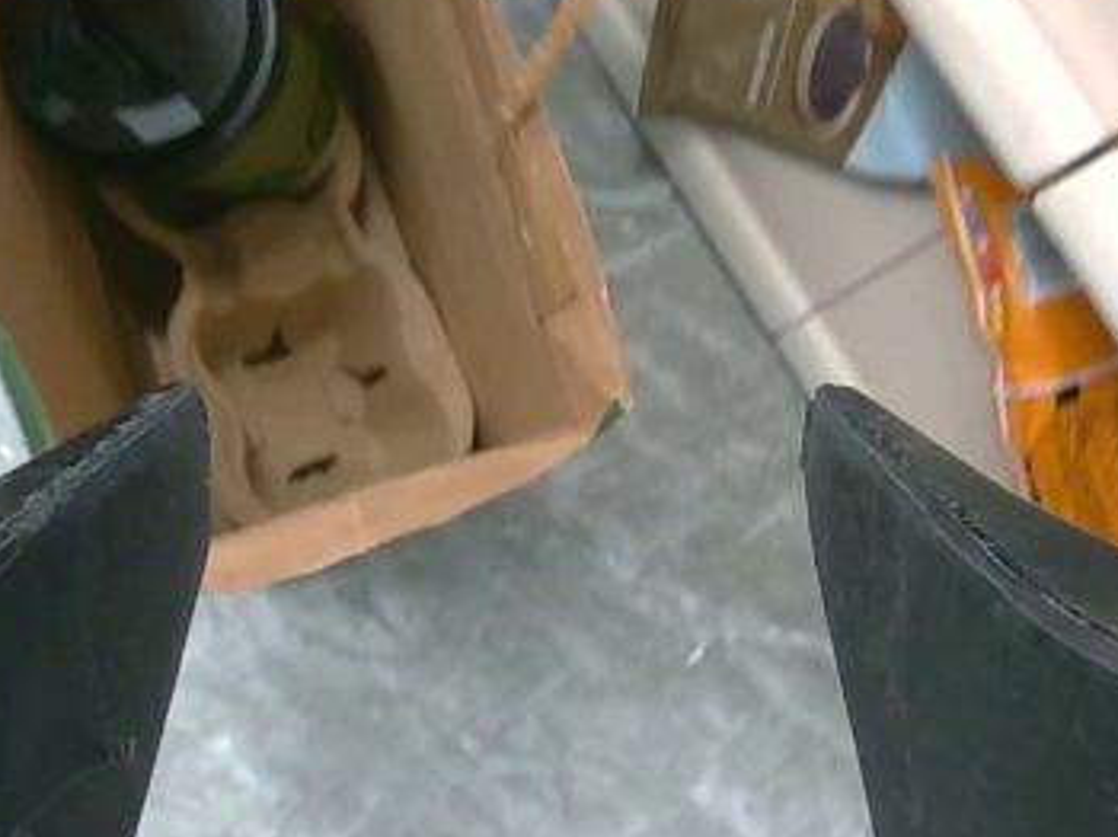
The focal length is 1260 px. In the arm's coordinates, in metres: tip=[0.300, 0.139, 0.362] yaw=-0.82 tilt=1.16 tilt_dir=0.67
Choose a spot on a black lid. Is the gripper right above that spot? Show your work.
Black lid: pixel (138, 20)
Going straight down, the gripper lands at: (444, 483)
Gap right in the picture ≈ -0.086 m
Gap up in the picture ≈ 0.146 m
Picture right, in the arm's axes = (cos(yaw), sin(yaw)) = (cos(-0.82), sin(-0.82)) = (0.682, -0.731)
Picture up, in the arm's axes = (-sin(yaw), cos(yaw)) = (0.731, 0.682)
Move = gap right × picture right + gap up × picture up = -0.086 × (0.682, -0.731) + 0.146 × (0.731, 0.682) = (0.048, 0.162) m
Goal = tip + move = (0.300, 0.139) + (0.048, 0.162) = (0.348, 0.301) m
Distance to move = √(0.048² + 0.162²) = 0.169 m
Lined up (within 0.02 m)? 0.169 ≥ 0.02, so no
